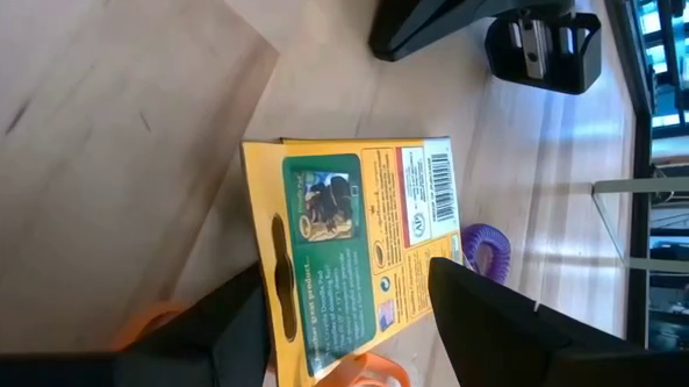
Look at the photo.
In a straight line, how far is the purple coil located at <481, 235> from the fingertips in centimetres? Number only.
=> 10.5
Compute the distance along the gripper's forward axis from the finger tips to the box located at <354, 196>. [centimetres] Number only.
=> 0.7
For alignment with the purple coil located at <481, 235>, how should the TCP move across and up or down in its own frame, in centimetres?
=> 6.8 right; 2.5 down
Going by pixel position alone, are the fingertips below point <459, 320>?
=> no
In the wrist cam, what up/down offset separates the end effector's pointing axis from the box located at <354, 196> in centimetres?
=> 2.0 up
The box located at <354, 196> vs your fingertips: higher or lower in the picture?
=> higher
